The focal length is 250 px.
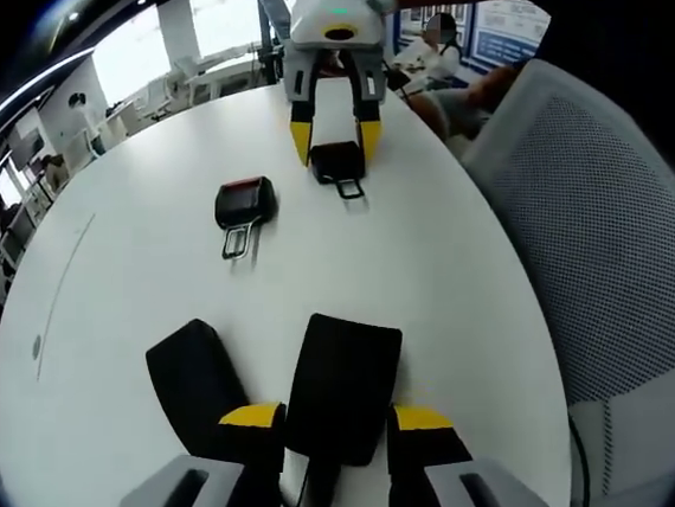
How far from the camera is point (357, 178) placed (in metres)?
0.242

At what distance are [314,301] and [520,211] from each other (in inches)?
8.68

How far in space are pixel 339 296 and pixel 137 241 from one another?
241mm

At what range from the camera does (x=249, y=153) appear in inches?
11.90

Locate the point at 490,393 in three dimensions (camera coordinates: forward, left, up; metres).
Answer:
(0.122, -0.101, -0.087)

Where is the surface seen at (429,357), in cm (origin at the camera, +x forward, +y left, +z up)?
(14.2, -5.9, -6.4)

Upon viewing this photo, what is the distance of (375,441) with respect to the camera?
97 mm

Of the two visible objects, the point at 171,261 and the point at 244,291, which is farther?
the point at 171,261

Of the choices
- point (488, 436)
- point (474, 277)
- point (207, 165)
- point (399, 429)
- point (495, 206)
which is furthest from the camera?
point (207, 165)

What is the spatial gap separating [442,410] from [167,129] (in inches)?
27.98

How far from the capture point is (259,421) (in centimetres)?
7.8

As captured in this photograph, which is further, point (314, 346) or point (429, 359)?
point (429, 359)

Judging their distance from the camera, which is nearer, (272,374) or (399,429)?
(399,429)

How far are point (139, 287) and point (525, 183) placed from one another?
1.287ft

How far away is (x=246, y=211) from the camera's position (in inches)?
7.89

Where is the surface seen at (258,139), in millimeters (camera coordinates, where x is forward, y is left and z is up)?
(327, 112, 169)

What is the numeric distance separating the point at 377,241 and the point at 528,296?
0.454ft

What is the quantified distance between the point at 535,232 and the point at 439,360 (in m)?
0.164

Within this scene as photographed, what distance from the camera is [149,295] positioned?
17.9 centimetres

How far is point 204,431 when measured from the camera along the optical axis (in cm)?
9.7

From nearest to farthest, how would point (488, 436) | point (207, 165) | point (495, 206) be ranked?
point (488, 436) < point (495, 206) < point (207, 165)

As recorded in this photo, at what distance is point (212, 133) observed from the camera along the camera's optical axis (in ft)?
1.226

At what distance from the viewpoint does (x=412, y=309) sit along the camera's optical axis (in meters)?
0.163
